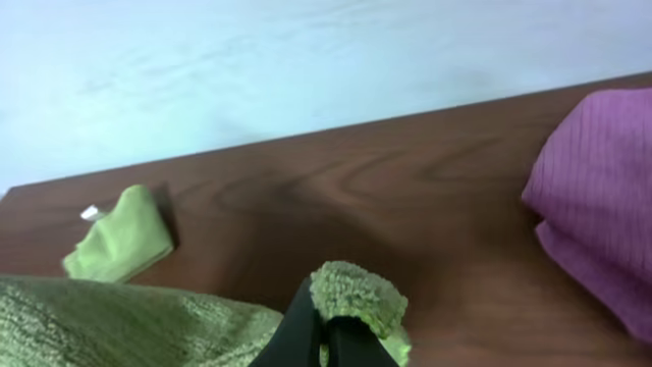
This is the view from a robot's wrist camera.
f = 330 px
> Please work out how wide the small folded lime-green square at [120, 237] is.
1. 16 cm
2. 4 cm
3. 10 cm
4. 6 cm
1
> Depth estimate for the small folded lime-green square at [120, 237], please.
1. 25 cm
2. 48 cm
2
